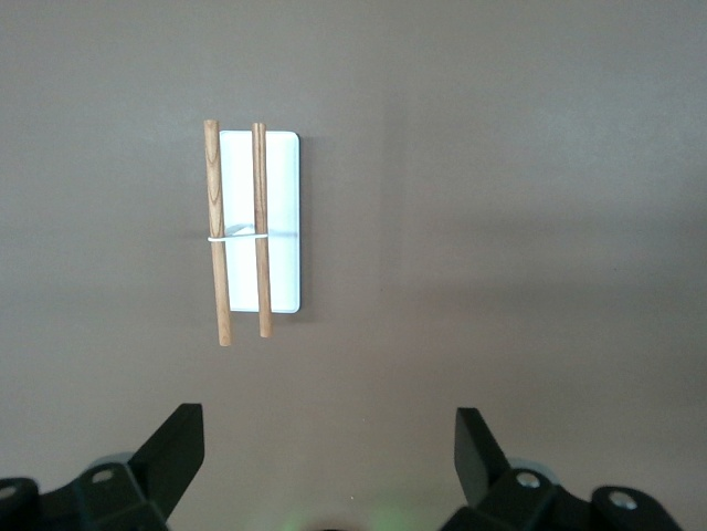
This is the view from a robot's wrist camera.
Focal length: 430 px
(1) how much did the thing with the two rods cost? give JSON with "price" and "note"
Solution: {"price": null, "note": "can't tell the price from a photo"}
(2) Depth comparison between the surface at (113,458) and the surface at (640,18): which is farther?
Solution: the surface at (113,458)
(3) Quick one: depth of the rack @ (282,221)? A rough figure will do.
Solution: 57 cm
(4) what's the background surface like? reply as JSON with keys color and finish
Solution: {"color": "grey", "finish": "smooth, slightly shiny"}
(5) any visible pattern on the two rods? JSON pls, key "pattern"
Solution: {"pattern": "wood grain"}
